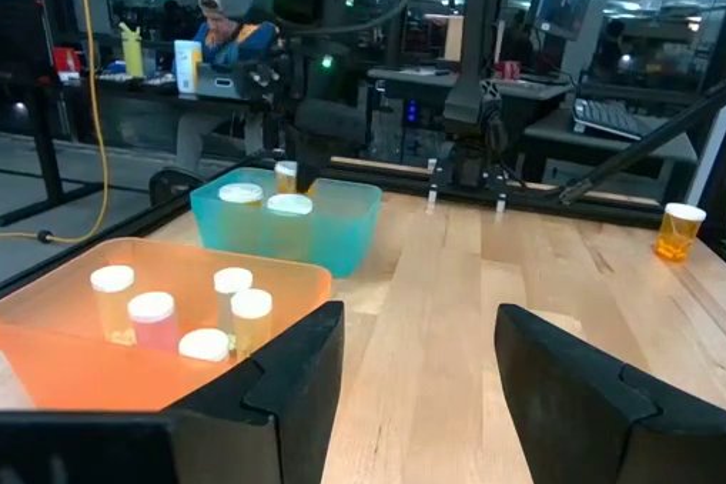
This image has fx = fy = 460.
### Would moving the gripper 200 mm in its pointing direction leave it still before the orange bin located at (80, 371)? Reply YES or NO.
NO

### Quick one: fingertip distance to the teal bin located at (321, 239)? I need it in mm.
360 mm.

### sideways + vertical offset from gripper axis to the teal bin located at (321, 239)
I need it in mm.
Aligning the claw with the teal bin located at (321, 239) in the tool frame takes 70 mm left and 96 mm down.

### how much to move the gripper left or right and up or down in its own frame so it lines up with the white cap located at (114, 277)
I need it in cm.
It's 19.7 cm left and 7.5 cm down in the gripper's frame.

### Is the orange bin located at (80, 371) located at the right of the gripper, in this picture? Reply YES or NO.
NO

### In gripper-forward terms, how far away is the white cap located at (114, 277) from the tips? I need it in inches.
Roughly 7.8 in.

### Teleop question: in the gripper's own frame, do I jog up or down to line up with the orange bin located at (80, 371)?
You'd move down.

